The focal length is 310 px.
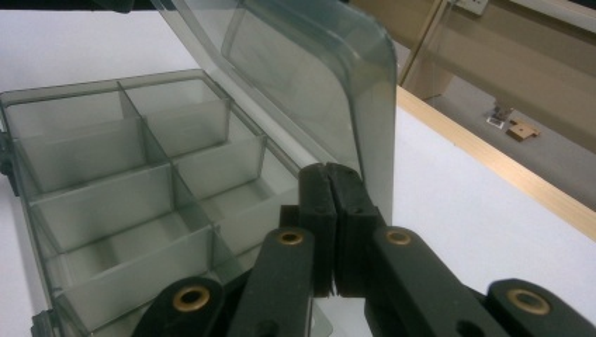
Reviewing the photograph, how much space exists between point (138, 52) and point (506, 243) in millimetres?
394

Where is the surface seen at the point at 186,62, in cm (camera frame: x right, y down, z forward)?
(-12.2, -11.7, 33.6)

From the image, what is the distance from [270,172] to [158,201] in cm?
7.6

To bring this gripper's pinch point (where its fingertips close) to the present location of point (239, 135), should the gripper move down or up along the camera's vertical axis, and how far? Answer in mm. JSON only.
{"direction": "up", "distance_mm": 32}

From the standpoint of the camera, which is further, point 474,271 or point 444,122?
point 444,122

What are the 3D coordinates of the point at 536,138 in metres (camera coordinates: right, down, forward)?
(1.608, -0.204, 2.041)

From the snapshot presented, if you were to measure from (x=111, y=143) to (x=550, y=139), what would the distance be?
264.5 centimetres

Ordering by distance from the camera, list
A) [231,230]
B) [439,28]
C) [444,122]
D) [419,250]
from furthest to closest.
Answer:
[439,28] → [444,122] → [231,230] → [419,250]

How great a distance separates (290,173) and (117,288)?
11.3 centimetres

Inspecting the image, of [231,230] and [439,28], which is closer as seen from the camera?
[231,230]

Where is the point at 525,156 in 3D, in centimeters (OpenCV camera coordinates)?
(137.4, -7.3, 183.1)

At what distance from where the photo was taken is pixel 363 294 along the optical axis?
78mm

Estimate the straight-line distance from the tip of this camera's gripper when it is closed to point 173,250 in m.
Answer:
0.08

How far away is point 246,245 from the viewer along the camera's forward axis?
0.581 feet

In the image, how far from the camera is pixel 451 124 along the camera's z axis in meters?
0.42

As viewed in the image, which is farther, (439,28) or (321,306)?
(439,28)

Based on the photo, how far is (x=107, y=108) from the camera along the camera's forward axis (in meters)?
0.22

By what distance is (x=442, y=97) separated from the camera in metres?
2.18

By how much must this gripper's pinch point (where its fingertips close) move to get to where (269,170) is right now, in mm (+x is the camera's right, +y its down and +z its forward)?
(-29, -5, 107)

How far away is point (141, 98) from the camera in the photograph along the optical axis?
0.757 feet

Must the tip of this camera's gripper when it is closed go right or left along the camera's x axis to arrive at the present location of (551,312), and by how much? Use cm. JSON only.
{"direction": "right", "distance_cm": 3.4}

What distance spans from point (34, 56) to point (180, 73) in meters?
0.16

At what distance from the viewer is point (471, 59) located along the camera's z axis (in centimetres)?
152.3

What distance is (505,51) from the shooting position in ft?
4.62

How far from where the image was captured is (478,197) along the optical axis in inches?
10.77

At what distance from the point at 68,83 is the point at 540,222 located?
431 millimetres

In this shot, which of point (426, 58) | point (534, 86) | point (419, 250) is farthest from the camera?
point (426, 58)
